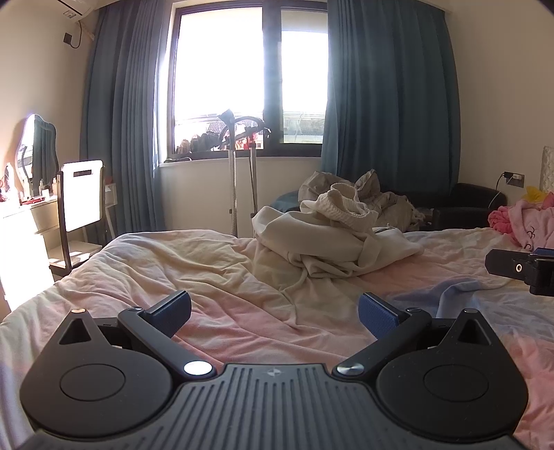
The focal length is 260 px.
Locate the bed with one point. Not visible? Then just say "not visible".

column 173, row 263

Can the camera see the garment steamer stand right now?

yes

Estimate the true distance between the crumpled cream garment at column 332, row 235 and the surface at column 477, row 287. Measure in feet. Not visible? Then just say "not visible".

1.1

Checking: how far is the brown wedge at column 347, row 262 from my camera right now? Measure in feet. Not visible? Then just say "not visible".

not visible

please estimate depth for the chair at column 80, row 204
Measure in feet. Not visible? Then just say "not visible".

3.5

How far does the camera sit from the surface at column 89, row 104? Measure in feet.

4.8

